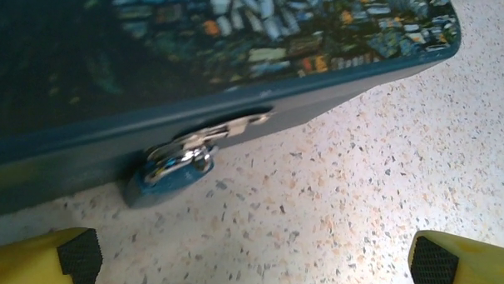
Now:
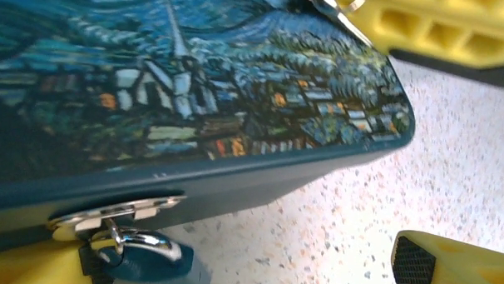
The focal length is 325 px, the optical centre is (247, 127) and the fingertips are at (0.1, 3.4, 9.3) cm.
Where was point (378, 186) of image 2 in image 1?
[399, 97]
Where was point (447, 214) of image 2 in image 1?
[463, 125]
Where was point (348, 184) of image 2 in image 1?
[372, 93]
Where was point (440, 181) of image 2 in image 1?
[459, 95]
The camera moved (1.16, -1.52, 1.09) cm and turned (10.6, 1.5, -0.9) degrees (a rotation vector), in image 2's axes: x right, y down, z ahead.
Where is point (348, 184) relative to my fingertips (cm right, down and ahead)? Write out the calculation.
Match in image 1: (372, 93)
Lens distortion: small
Without the rotation = (372, 93) rotated by (-10.6, -1.5, 0.9) degrees = (362, 155)
Disparity in y = 155 - 184 = -29 px
Pixels from centre = 155 - 127 = 28 px
Depth = (focal length · move down - pixels from centre · move ahead) / disparity = (325 · (-1.52) - 28 · 1.09) / (-29) = (-494 - 30.52) / (-29) = -524.52 / (-29) = 18.1 cm
Right of the camera = (x - centre x) · depth / focal length = (348 - 247) · 18.1 / 325 = 5.6 cm
Down from the camera = (y - centre y) · depth / focal length = (184 - 127) · 18.1 / 325 = 3.2 cm
From the fingertips = (right, down, depth) - fingertips = (5.6, 3.2, 18.1) - (0.1, 3.4, 9.3) = (5.5, -0.2, 8.8) cm
Would the fingertips close on that exact spot? no
